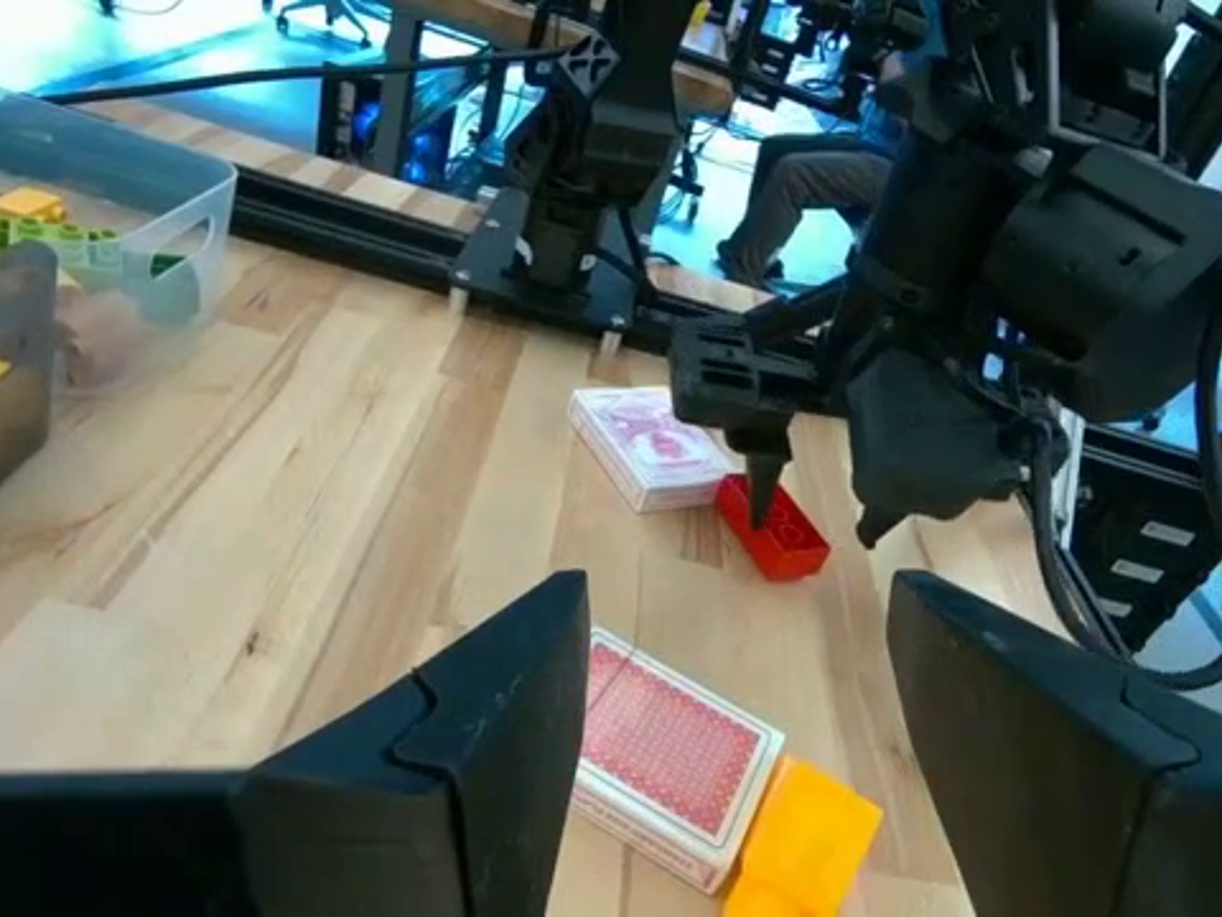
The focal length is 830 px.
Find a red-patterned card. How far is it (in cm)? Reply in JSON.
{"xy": [681, 752], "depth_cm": 30.2}
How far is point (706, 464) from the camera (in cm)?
46.3
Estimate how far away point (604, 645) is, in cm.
33.1
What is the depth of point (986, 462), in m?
0.308
